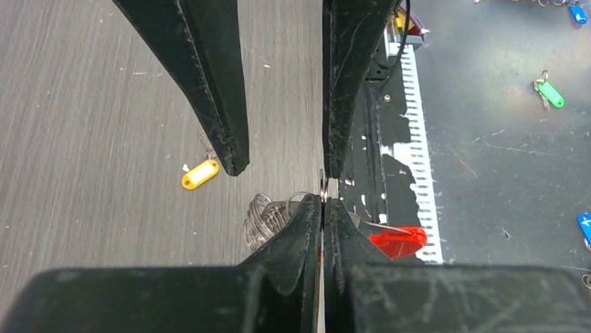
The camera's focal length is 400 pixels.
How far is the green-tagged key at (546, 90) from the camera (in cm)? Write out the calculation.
True span ≈ 5.3 cm
Edge pixels: (539, 79), (557, 107)
Span in pixels = sqrt((557 - 539)^2 + (107 - 79)^2) = 33 px
Distance from the camera = focal length * true span / span in pixels = 400 * 5.3 / 33 = 64.2 cm
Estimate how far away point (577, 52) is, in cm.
67.2
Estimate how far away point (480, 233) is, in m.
0.513
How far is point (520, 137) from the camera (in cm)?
58.3
